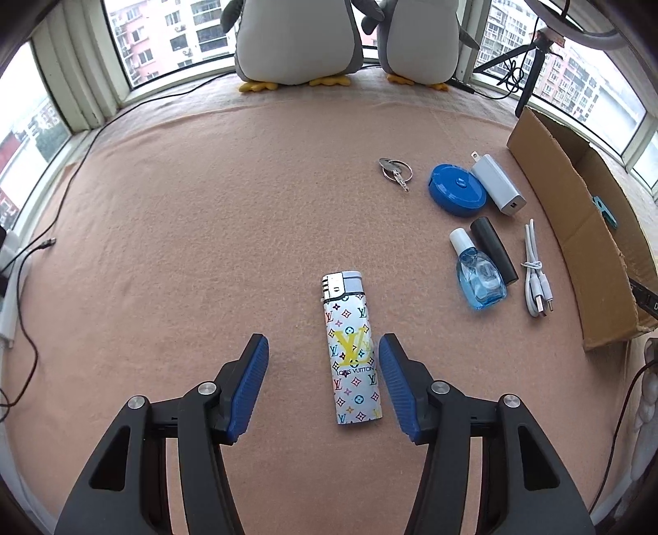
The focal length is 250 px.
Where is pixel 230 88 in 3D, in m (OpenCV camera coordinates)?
(-0.137, -0.271, 0.280)

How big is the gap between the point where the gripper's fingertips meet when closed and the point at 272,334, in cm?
2.8

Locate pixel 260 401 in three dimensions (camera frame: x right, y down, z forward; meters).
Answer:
(-0.033, 0.067, 0.117)

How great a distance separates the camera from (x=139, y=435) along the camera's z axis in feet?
0.157

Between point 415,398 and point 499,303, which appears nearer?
point 415,398

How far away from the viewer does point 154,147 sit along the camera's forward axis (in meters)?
0.218

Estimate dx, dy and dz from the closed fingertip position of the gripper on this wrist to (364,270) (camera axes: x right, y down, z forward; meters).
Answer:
(0.024, -0.037, 0.018)

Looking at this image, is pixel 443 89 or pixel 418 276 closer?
pixel 418 276

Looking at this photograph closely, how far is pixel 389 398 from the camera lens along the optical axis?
0.118 metres

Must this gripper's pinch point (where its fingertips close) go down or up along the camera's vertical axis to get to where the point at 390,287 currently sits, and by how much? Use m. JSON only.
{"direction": "up", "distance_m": 0.027}

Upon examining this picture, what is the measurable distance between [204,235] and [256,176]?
0.062 m

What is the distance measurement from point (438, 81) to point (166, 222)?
0.397m

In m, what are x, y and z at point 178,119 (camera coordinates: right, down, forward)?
(-0.187, -0.198, 0.241)

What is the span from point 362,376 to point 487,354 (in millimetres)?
81

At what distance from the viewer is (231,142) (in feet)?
0.683

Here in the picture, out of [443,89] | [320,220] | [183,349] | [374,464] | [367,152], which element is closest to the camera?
[374,464]

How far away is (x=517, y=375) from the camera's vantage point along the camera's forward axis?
0.381 feet

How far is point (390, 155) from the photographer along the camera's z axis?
196 mm

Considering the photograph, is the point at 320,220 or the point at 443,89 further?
the point at 443,89

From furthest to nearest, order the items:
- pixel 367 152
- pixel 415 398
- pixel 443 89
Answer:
pixel 443 89, pixel 367 152, pixel 415 398

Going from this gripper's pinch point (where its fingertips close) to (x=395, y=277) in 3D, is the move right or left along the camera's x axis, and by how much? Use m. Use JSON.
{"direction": "right", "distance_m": 0.043}

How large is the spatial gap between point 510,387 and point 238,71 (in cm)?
44.8

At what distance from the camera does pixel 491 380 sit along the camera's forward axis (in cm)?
11.7

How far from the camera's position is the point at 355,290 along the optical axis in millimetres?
131

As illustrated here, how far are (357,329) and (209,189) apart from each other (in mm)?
155

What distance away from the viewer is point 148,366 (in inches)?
4.79

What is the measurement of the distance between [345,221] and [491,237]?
10.3 centimetres
